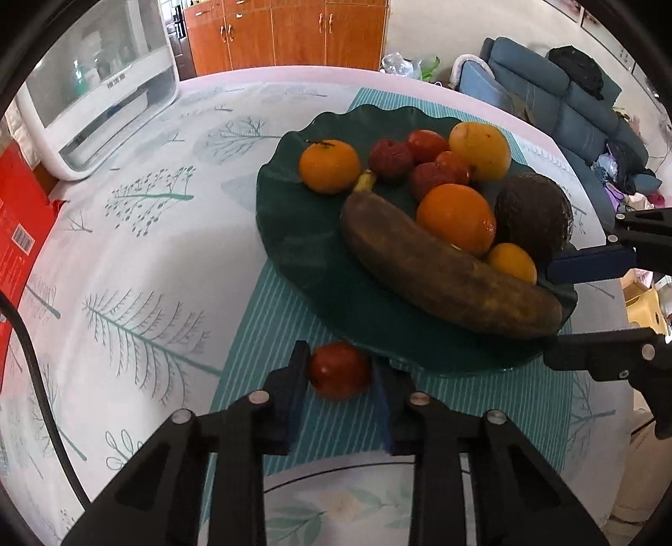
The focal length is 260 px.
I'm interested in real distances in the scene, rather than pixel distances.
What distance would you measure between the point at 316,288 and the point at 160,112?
428mm

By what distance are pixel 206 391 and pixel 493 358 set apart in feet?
0.476

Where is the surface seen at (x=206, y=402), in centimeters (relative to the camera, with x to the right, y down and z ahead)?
(-6.7, 6.2, 11.3)

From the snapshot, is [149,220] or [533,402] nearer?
[533,402]

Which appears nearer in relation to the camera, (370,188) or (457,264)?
(457,264)

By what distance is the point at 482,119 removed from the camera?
27.1 centimetres

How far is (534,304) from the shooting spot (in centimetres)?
9.7

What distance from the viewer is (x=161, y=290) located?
0.464 ft

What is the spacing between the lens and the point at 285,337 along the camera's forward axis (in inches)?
5.19

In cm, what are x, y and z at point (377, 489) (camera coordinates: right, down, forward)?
(2.1, 10.1, 9.6)

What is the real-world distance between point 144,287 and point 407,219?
17.1cm

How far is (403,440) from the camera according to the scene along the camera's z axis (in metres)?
0.065

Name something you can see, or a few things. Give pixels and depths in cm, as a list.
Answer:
- tomato (339,370): 10.2 cm

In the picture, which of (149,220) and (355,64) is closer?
(149,220)

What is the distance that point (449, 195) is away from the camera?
0.392 ft

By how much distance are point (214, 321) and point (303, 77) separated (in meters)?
0.391

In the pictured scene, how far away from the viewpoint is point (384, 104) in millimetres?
261

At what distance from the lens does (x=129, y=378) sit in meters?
0.114
